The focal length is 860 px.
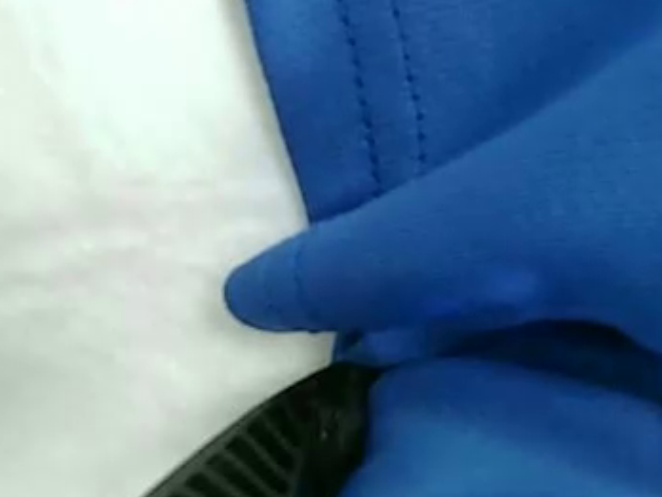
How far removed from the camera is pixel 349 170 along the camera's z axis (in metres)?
0.122

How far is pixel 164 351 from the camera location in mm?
127

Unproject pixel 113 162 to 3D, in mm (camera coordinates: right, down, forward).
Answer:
(-29, -11, 119)

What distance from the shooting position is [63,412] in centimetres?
13.1

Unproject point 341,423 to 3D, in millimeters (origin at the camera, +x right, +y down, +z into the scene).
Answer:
(1, 24, 117)

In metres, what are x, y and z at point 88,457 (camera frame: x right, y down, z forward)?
(-0.036, 0.031, 0.133)

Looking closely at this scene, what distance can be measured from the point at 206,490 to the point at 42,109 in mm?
54

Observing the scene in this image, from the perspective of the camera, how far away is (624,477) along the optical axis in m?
0.101

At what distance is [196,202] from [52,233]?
0.066 ft

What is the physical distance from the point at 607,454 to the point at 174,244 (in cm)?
6.4

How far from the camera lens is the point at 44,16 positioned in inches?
4.50

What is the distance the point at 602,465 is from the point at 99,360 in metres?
0.072

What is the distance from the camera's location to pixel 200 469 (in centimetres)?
10.5

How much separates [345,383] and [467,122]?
0.134 feet

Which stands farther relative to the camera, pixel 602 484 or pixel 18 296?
pixel 18 296

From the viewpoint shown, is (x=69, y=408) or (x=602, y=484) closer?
(x=602, y=484)

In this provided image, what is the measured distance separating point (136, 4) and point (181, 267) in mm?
35

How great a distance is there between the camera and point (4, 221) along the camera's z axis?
0.123m

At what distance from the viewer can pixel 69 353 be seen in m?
0.128

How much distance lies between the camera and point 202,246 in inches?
4.79
